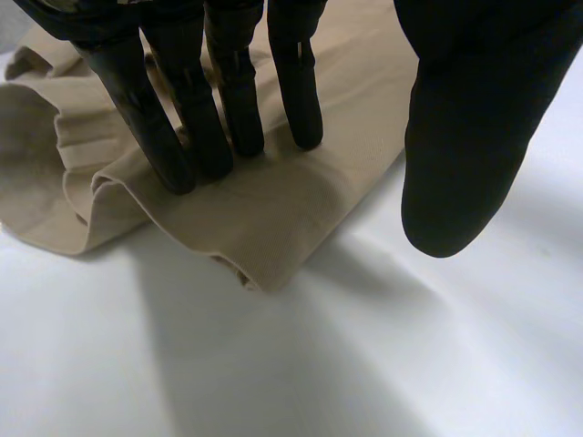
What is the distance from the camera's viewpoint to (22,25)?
0.615m
